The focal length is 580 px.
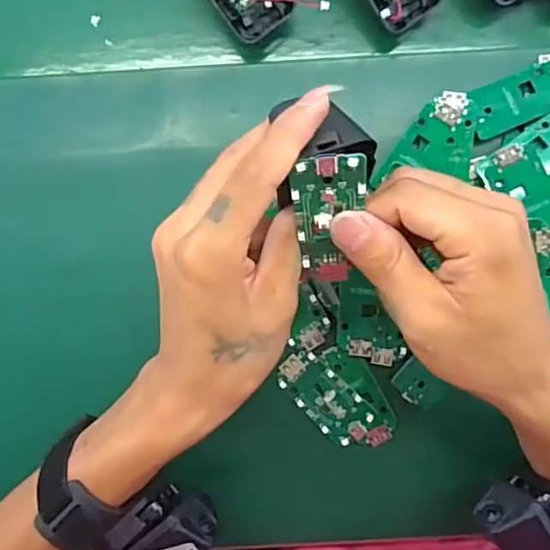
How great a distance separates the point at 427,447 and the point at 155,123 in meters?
0.26

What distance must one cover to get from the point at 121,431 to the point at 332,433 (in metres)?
0.13

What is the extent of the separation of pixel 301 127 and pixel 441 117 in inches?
5.70

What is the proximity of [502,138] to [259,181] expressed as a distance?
192 mm

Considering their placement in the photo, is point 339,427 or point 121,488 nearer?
point 121,488

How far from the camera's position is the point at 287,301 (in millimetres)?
264

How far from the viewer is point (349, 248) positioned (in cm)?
25.0

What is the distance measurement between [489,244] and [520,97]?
160 mm

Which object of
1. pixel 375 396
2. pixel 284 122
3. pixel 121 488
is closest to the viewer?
pixel 284 122

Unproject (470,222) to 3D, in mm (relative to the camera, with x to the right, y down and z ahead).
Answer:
(78, -21, 232)

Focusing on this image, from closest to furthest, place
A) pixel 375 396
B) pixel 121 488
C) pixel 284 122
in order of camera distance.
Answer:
pixel 284 122 < pixel 121 488 < pixel 375 396

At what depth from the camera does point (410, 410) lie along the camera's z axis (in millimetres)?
351

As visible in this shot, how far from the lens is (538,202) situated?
336mm

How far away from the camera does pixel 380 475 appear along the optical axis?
1.155 ft

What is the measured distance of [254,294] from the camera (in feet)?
0.85

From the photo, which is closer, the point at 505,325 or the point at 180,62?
the point at 505,325

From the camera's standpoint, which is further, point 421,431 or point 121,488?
point 421,431

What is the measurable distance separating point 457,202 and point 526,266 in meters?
0.04

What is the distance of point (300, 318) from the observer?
35.2cm

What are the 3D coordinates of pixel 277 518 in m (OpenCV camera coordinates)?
(0.002, 0.150, 0.355)

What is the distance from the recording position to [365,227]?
9.71 inches

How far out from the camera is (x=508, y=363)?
0.815ft

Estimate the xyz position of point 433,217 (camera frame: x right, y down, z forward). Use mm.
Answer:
(65, -24, 238)
